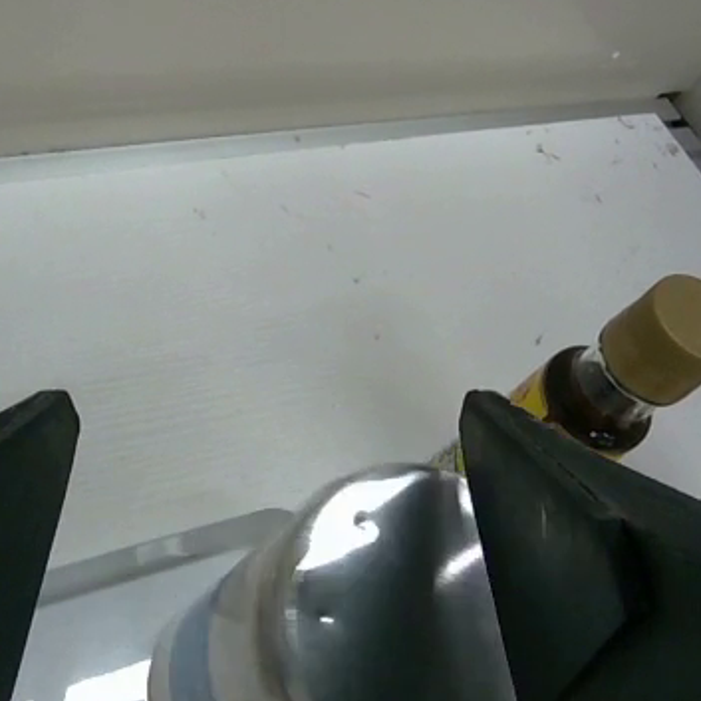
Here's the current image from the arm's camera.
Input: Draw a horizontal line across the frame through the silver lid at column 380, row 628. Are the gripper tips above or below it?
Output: The gripper tips appear above the silver lid at column 380, row 628 in the frame.
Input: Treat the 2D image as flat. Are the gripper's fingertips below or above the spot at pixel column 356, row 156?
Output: In the 2D image, the gripper's fingertips are below the spot at pixel column 356, row 156.
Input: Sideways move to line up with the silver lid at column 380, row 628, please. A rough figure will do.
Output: 0.02 meters to the right or so.
